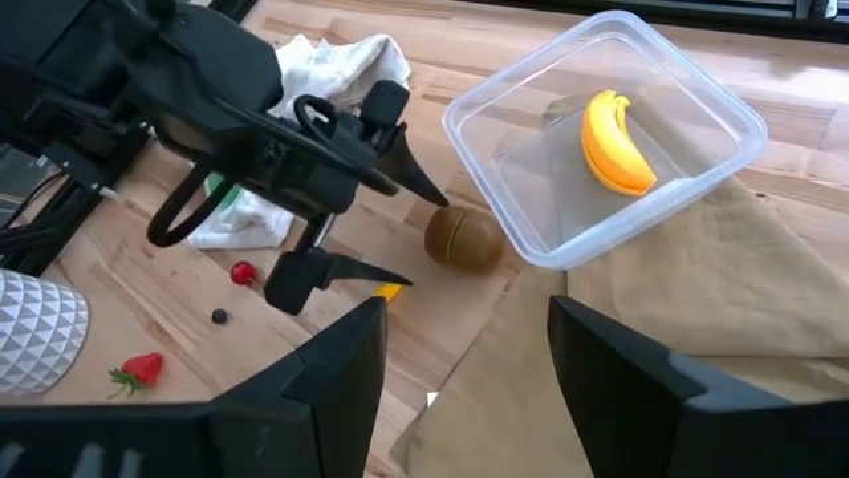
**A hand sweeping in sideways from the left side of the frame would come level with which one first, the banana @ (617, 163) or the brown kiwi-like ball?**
The brown kiwi-like ball.

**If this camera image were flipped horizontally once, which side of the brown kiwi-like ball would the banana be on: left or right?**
Left.

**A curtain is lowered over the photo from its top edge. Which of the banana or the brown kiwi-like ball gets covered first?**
The banana.

